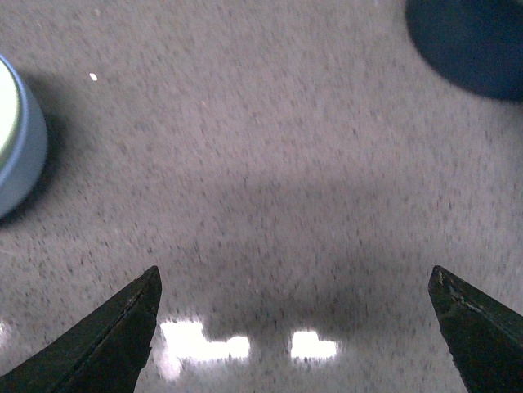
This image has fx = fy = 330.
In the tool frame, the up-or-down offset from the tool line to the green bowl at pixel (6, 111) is 22 millimetres up.
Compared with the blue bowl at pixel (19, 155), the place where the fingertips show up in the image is lower.
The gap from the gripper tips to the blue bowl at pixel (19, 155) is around 178 millimetres.
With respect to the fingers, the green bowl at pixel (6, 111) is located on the left.
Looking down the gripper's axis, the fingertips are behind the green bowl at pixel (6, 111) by 108 millimetres.
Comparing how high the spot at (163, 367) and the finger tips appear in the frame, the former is lower.
